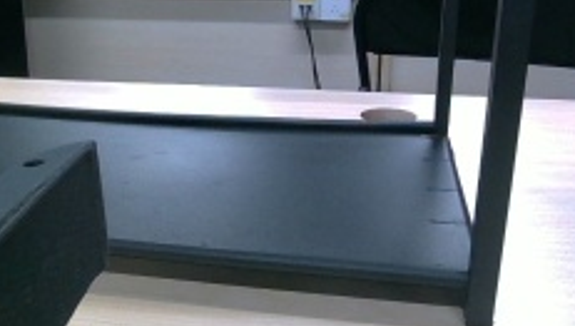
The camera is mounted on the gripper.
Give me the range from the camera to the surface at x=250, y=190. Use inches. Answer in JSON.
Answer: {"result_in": 12}
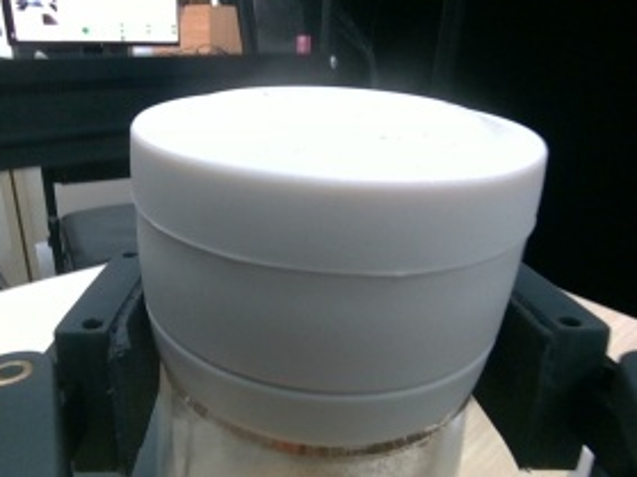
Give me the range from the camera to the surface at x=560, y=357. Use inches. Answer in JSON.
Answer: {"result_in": 3}
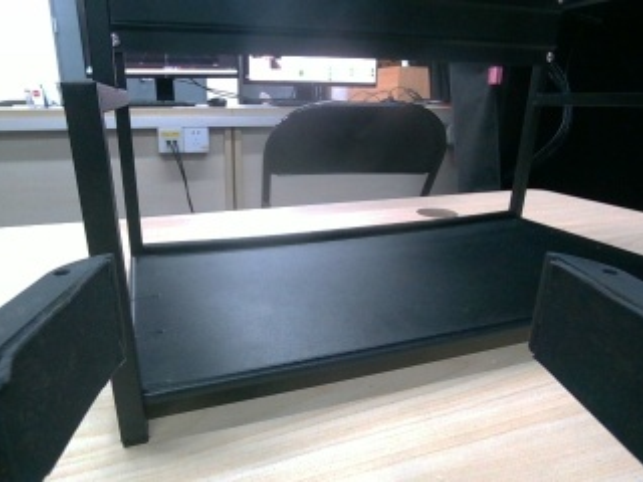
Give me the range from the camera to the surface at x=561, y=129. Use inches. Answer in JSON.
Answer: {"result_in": 58}
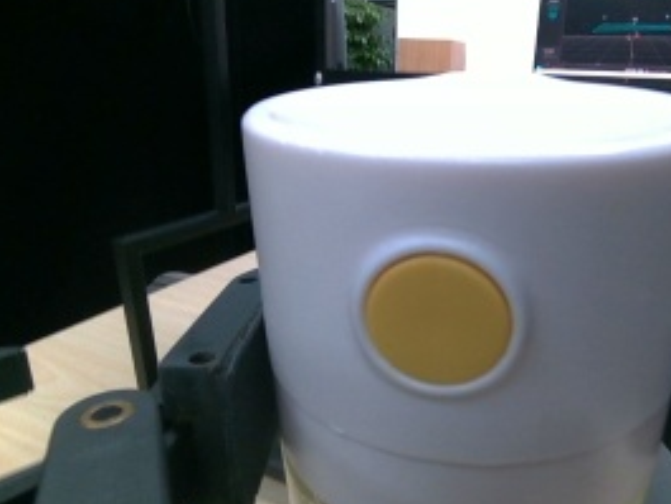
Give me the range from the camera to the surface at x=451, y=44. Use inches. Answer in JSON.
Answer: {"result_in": 144}
